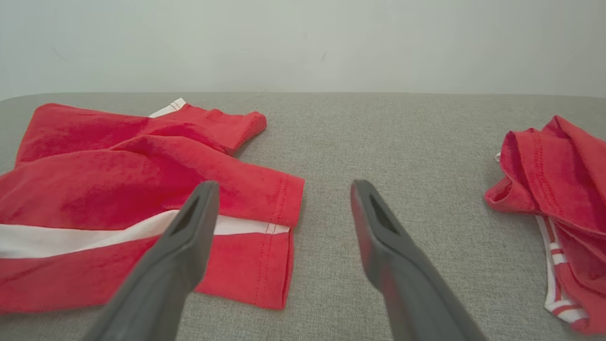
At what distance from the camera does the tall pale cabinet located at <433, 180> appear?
I'd need a view that shows the tall pale cabinet, and this one doesn't.
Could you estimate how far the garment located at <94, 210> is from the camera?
I'd say 22.4 cm.
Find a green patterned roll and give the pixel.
I don't see a green patterned roll.
